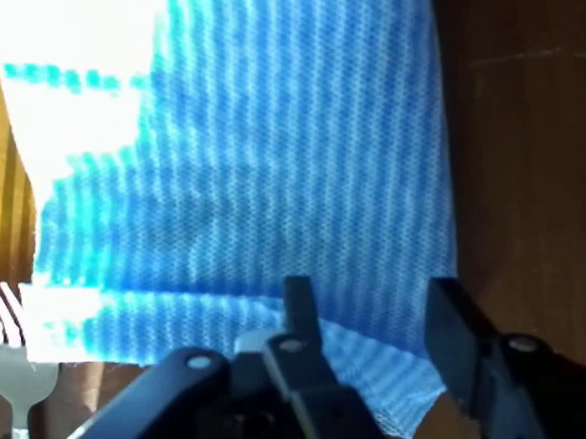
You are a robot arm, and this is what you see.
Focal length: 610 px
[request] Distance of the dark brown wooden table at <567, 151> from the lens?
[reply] 8.1 in, roughly.
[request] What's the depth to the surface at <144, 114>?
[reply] Approximately 7.5 in.
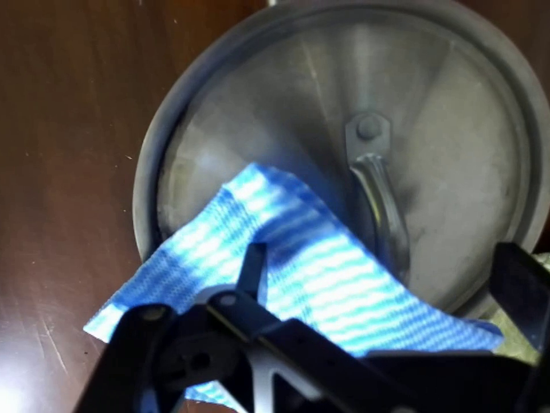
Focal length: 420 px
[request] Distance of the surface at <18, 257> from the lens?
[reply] 10.8 in, roughly.
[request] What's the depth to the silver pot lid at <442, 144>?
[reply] Approximately 7.0 in.
